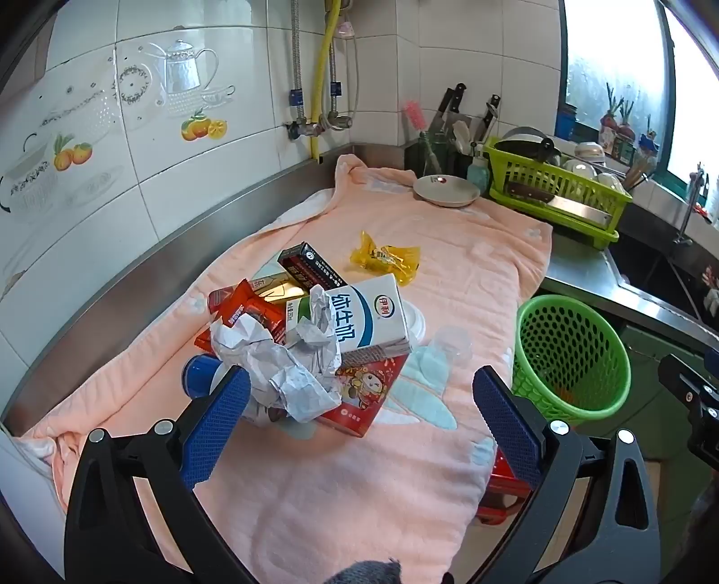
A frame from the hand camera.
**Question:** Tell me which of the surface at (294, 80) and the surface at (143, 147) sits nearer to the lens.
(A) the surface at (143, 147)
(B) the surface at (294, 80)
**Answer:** A

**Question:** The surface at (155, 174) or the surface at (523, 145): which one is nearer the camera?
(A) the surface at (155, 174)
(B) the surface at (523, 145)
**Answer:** A

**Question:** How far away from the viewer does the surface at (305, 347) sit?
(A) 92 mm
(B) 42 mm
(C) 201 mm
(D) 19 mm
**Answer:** C

